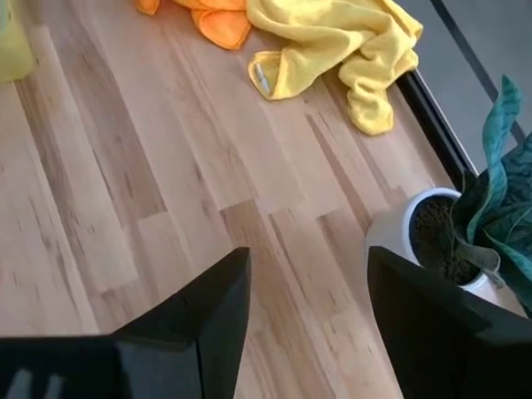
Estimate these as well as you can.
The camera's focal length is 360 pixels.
Q1. Select down or up: on screen, which way is the white pot near (389,231) from the yellow towel near (359,33)?
(A) up
(B) down
A1. B

Q2. Please determine whether the cloth near (220,17) is within 25 centimeters of the gripper's fingertips in straight-line distance.
(A) Yes
(B) No
A2. B

Q3. The cloth near (220,17) doesn't move. Which way, right or left, does the yellow towel near (359,33) need to travel in the image to reach it?
(A) left
(B) right
A3. A

Q4. Which way, left or right, should the white pot near (389,231) be dragged across the image to reach the cloth near (220,17)?
(A) right
(B) left
A4. B

Q5. Can you tell me whether moving the gripper 29 centimeters forward would leave its fingertips short of the white pot near (389,231)?
(A) No
(B) Yes
A5. A

